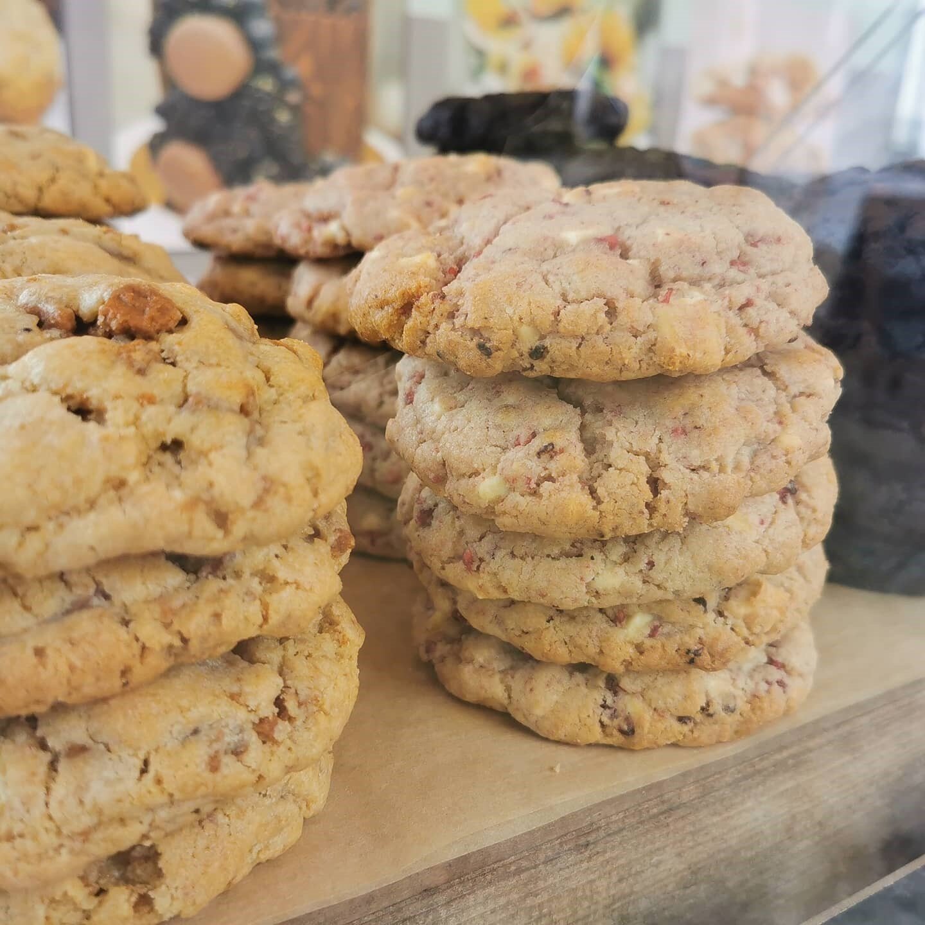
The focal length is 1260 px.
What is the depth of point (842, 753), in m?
0.316
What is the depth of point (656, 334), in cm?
25.7
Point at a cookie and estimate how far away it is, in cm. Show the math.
Pixel: (593, 284)
Endpoints: (352, 295), (819, 273)
Apparent size = √((819 - 352)² + (295 - 273)²) = 468 px
Real size ≈ 10.1 cm
Distance from the camera = focal length · real size / apparent size = 1260 · 10.1 / 468 = 27.2 cm
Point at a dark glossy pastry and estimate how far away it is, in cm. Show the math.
Pixel: (523, 122)
Endpoints: (416, 128), (627, 117)
Apparent size = √((627 - 416)² + (128 - 117)²) = 211 px
Real size ≈ 7.7 cm
Distance from the camera = focal length · real size / apparent size = 1260 · 7.7 / 211 = 46.0 cm
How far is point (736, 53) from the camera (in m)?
0.452
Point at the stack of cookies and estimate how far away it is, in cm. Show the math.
Pixel: (609, 454)
Endpoints: (568, 191), (660, 741)
Apparent size = √((660 - 568)² + (741 - 191)²) = 558 px
Real size ≈ 12.5 cm
Distance from the camera = focal length · real size / apparent size = 1260 · 12.5 / 558 = 28.2 cm
